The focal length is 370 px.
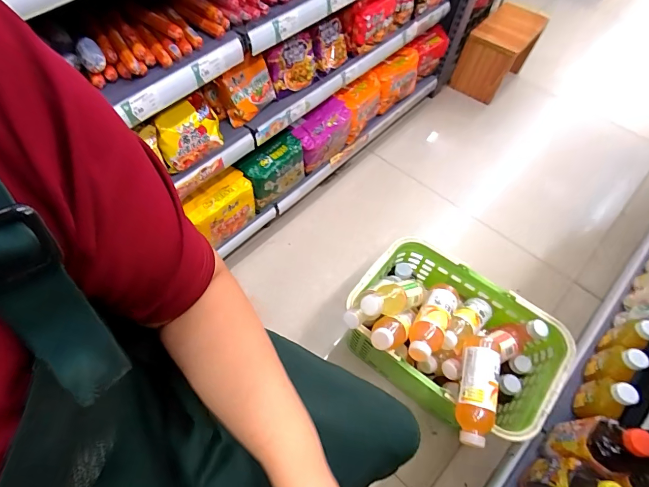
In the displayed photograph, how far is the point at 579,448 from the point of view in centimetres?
70.1

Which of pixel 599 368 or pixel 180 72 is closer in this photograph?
pixel 180 72

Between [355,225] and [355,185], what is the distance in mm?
159

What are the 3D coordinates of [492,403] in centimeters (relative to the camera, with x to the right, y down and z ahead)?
(29.3, 28.5, 66.5)

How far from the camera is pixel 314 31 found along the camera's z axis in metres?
0.963

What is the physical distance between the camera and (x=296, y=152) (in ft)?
3.406

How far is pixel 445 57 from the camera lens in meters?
1.466

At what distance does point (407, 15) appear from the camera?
1151 millimetres

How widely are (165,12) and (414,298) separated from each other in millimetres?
760

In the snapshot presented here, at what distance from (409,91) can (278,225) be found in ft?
2.188

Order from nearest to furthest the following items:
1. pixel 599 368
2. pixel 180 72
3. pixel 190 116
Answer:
1. pixel 180 72
2. pixel 190 116
3. pixel 599 368

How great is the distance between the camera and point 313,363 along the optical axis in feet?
1.587

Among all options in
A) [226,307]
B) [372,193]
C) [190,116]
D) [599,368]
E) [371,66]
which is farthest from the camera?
[372,193]

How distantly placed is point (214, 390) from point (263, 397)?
4.6 cm

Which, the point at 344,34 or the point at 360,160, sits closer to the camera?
the point at 344,34

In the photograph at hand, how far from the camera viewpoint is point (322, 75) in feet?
3.362

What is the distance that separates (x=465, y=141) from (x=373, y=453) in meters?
1.509

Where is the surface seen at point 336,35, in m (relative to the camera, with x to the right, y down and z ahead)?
(0.024, -0.546, 1.020)

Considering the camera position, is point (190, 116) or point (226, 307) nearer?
point (226, 307)

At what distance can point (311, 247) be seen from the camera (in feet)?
3.968

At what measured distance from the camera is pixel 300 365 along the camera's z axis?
471mm

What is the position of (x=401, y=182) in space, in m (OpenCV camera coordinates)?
(0.270, -0.216, 1.389)

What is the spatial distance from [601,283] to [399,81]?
0.877m
